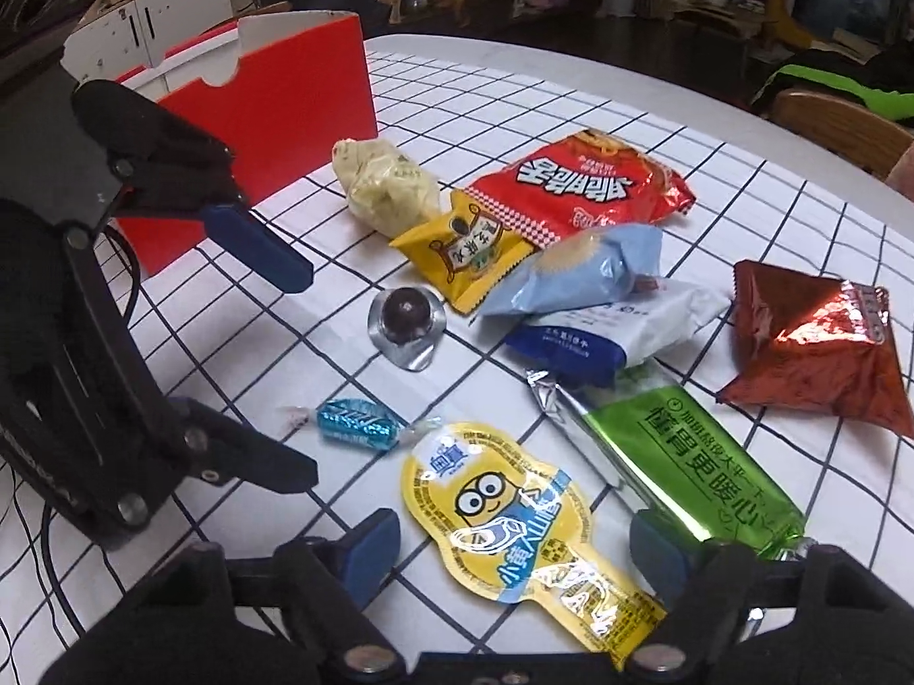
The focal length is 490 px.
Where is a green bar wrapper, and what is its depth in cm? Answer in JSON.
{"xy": [657, 446], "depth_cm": 17.0}
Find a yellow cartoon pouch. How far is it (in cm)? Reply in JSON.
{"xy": [511, 523], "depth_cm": 16.2}
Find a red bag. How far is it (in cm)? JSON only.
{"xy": [587, 178], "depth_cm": 24.8}
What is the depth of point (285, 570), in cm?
8.0
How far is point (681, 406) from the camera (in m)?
0.179
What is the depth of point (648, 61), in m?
2.448
